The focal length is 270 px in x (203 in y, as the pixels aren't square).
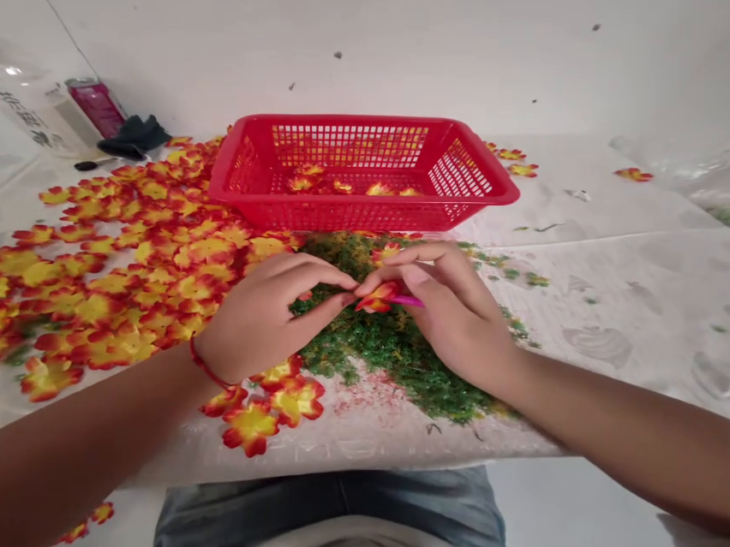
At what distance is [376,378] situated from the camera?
26.7cm

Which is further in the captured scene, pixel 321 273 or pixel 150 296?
pixel 150 296

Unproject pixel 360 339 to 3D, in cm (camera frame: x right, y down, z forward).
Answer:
(-0.6, 9.0, 27.9)

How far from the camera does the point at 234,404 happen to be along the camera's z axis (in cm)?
21.9

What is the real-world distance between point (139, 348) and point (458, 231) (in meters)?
0.443

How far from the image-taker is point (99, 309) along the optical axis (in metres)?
0.233

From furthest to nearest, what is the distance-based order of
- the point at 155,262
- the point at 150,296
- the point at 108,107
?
the point at 108,107
the point at 155,262
the point at 150,296

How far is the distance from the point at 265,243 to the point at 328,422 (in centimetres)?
24.3

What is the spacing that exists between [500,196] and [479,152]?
0.336ft

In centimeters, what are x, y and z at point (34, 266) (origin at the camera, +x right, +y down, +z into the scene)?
(-39.2, -1.1, 25.5)

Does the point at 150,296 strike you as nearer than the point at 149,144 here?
Yes

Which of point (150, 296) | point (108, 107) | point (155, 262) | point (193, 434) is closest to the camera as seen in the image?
point (193, 434)

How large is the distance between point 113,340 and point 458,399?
34.1 centimetres

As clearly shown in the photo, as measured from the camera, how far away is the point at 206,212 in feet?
1.018

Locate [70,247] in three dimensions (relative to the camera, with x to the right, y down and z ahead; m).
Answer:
(-0.372, -0.045, 0.280)

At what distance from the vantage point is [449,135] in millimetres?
441

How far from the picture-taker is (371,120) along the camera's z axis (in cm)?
41.8

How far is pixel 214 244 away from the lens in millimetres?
268

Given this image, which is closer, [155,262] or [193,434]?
[193,434]

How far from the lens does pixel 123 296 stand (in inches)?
10.05

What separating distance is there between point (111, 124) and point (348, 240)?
512 mm

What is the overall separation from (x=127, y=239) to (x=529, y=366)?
46.0 centimetres

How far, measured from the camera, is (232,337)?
0.182 m
